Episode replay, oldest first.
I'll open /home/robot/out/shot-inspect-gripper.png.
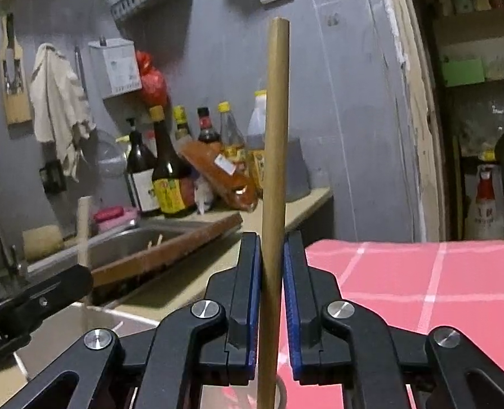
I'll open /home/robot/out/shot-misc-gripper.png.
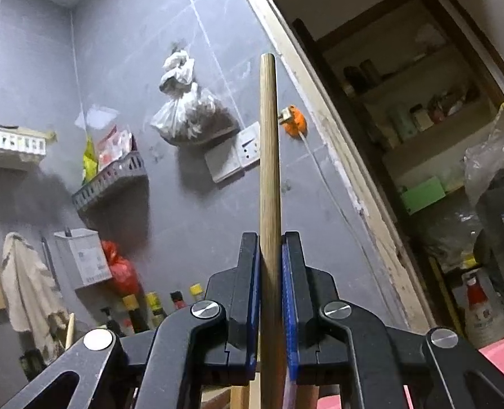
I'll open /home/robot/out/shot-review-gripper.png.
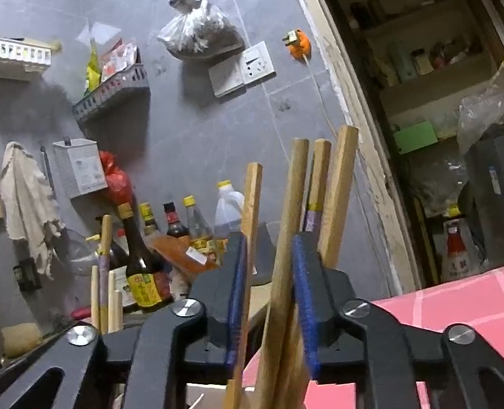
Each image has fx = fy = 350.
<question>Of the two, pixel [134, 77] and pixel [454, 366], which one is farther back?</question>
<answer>pixel [134, 77]</answer>
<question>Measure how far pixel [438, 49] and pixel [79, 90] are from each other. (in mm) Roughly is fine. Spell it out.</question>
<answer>one thousand eight hundred sixty-six millimetres</answer>
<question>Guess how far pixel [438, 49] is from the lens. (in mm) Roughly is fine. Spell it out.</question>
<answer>one thousand six hundred fifty-five millimetres</answer>
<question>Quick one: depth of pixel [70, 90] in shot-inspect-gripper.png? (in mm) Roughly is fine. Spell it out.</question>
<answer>seven hundred sixty-two millimetres</answer>
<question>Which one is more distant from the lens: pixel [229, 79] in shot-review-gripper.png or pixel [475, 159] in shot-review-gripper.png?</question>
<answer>pixel [475, 159] in shot-review-gripper.png</answer>
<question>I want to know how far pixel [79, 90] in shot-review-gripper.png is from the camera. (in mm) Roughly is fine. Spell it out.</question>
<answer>one thousand four millimetres</answer>
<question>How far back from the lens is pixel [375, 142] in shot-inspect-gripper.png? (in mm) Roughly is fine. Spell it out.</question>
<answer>seven hundred twelve millimetres</answer>
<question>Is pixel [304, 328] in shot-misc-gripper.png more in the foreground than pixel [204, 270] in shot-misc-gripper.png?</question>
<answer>yes</answer>
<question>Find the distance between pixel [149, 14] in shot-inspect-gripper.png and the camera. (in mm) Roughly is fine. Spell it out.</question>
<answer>nine hundred thirty-two millimetres</answer>
